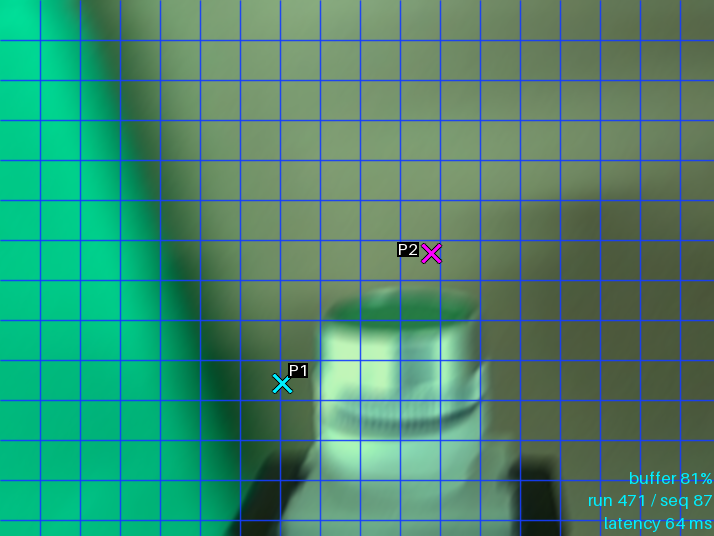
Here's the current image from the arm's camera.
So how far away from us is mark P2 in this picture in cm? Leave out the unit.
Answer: 25.4
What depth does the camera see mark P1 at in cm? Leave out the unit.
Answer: 28.3
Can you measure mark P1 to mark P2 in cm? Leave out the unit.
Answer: 6.6
